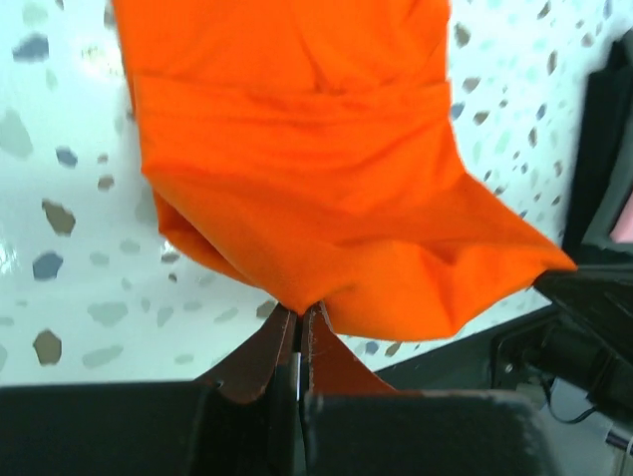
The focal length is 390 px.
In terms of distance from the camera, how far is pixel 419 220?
25.2 cm

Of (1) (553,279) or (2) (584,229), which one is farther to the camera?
(2) (584,229)

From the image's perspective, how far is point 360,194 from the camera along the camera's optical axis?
25.2 cm

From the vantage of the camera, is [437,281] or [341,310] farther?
[437,281]

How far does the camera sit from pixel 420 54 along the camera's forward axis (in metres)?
0.273

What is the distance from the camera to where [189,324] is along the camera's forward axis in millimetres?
245

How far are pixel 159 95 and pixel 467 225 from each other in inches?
7.64

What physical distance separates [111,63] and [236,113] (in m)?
0.065

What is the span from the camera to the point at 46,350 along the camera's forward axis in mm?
209

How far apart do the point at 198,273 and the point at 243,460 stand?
0.656 feet

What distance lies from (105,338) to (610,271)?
291mm

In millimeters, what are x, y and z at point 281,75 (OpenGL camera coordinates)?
(-21, 97, -232)

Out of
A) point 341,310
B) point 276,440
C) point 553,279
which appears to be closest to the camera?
point 276,440

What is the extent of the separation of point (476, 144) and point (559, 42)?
0.142m

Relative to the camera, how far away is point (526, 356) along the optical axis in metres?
0.435

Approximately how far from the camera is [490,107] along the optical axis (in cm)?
33.8

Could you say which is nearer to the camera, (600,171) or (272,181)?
(272,181)

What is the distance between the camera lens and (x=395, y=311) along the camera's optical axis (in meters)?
0.181

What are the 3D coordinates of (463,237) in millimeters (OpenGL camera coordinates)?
(89, 1, -235)

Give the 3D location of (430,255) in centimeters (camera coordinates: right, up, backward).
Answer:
(6.2, -1.0, -21.2)

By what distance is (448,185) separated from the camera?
0.930ft

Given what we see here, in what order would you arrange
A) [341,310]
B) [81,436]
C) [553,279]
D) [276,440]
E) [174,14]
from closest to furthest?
[81,436] → [276,440] → [341,310] → [174,14] → [553,279]

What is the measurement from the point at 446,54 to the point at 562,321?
1.139ft
